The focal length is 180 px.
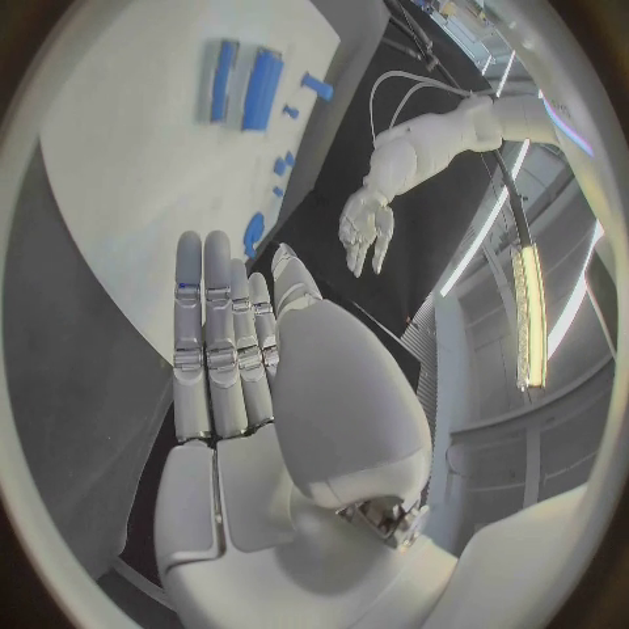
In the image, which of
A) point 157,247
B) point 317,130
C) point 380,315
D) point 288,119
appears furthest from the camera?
point 380,315

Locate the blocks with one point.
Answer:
(260, 88)

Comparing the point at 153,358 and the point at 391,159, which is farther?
the point at 391,159

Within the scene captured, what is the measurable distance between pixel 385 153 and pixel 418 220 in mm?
770

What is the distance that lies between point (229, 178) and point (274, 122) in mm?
88

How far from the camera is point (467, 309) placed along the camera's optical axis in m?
2.28

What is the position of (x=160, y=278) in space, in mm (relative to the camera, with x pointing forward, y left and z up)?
(136, 145, 28)

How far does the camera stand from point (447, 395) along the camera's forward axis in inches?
55.56

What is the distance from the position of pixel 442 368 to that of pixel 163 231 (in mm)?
2120

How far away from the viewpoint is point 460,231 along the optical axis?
801mm

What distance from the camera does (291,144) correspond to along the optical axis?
26.8 cm

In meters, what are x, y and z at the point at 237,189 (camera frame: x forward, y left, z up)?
(0.199, 0.092, 0.130)

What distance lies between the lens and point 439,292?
6.278 feet

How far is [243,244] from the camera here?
0.31 metres

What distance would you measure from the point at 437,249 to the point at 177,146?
1213 millimetres

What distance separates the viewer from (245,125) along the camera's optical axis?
4.55 inches

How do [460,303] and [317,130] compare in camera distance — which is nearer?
[317,130]

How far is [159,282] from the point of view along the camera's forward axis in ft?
0.45
